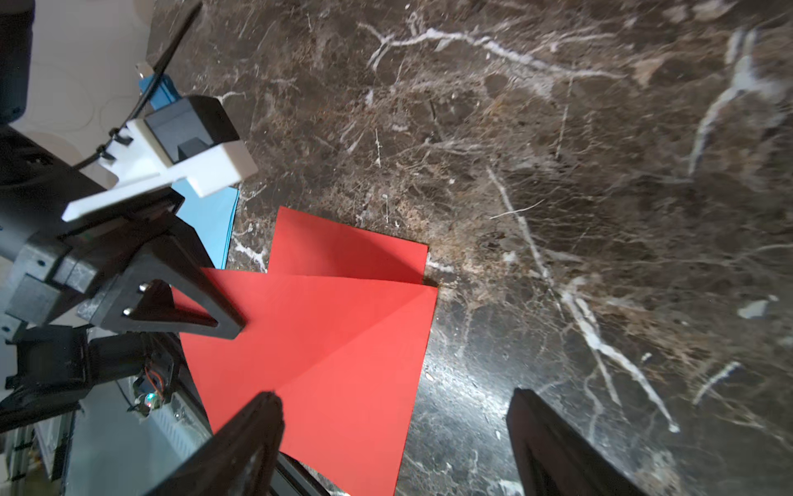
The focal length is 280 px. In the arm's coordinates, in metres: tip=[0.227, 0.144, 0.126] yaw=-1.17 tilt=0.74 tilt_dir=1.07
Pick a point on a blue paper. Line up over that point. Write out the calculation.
Blue paper: at (207, 214)
Going straight down, the gripper lands at: (478, 337)
Gap right in the picture ≈ -0.369 m
Gap up in the picture ≈ 0.118 m
Picture right, in the arm's axes = (cos(yaw), sin(yaw)) = (cos(-1.17), sin(-1.17)) = (0.390, -0.921)
Picture up, in the arm's axes = (-sin(yaw), cos(yaw)) = (0.921, 0.390)
Move = gap right × picture right + gap up × picture up = -0.369 × (0.390, -0.921) + 0.118 × (0.921, 0.390) = (-0.035, 0.386) m
New position = tip + move = (0.227, 0.144) + (-0.035, 0.386) = (0.192, 0.530) m
Length of the move = √((-0.035)² + 0.386²) = 0.388 m
Lined up already (within 0.02 m)? 0.388 ≥ 0.02, so no
